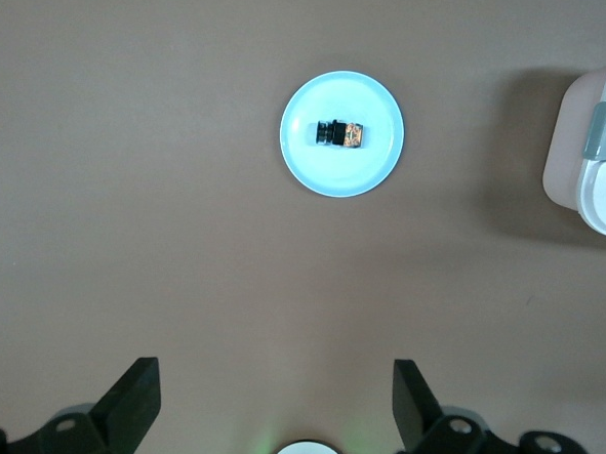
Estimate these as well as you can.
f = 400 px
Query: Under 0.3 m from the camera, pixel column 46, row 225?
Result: No
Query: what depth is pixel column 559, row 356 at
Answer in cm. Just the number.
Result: 67.1
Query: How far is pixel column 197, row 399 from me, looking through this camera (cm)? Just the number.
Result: 72.0
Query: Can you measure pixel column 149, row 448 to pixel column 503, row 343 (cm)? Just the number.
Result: 67.9
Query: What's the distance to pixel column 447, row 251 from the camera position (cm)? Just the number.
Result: 64.5
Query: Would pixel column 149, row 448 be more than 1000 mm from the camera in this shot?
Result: No
